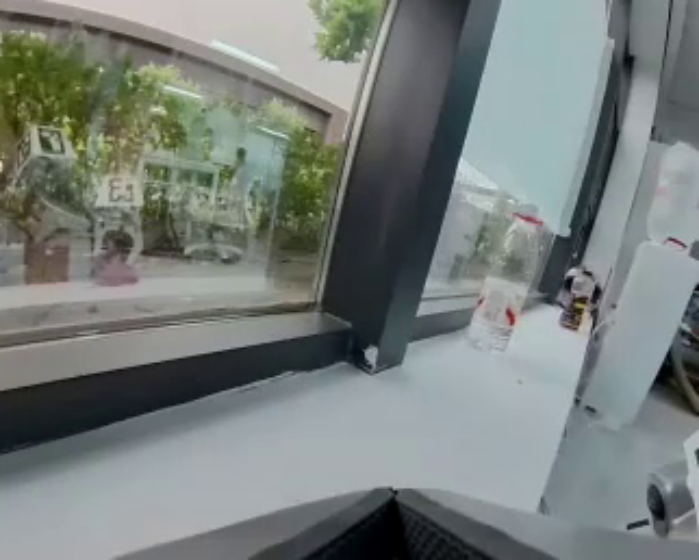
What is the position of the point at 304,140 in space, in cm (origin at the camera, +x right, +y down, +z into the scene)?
(-5.7, -17.6, 40.6)

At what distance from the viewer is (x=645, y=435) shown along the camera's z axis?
1.189m

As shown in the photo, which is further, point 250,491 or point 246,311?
point 246,311

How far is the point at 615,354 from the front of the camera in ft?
3.892

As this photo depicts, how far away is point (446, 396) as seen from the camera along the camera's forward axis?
39.8 centimetres

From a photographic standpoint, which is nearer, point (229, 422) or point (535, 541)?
point (535, 541)

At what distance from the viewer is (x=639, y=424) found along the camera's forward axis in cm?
128.3

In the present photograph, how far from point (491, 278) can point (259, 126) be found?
490 mm

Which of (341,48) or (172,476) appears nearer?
(172,476)

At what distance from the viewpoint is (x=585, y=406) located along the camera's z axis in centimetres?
124.9

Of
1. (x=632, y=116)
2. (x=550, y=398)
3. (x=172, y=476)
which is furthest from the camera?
(x=632, y=116)

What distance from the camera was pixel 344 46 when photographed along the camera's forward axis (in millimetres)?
398

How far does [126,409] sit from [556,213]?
69.80 inches

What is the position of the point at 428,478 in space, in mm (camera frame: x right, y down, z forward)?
(67, 172, 246)

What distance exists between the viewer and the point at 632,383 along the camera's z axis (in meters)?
1.124

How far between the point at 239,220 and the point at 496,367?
18.76 inches

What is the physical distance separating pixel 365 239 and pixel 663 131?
3.187 metres

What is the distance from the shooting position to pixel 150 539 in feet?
0.484

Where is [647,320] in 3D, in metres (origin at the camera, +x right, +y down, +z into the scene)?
(1.312, 0.134, 1.104)

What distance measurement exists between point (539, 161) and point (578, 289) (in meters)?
0.506

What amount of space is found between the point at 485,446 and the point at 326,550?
12.12 inches

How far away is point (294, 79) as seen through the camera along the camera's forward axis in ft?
1.218

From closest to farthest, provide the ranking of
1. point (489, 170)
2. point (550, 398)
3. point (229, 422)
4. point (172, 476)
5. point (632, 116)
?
point (172, 476)
point (229, 422)
point (550, 398)
point (489, 170)
point (632, 116)
